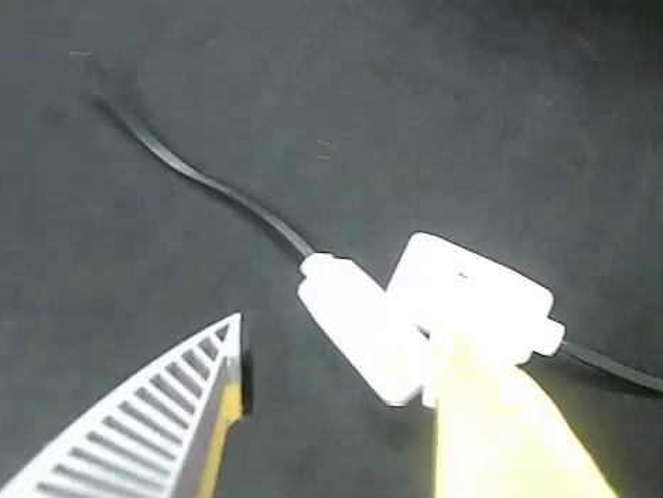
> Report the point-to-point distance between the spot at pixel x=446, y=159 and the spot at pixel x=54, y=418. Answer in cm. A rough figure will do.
17
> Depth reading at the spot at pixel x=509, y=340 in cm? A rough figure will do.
21
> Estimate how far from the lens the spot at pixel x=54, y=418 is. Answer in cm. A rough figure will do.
22
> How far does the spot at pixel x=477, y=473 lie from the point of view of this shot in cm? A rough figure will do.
9
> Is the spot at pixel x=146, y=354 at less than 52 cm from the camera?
Yep
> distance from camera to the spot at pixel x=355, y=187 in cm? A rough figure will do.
24
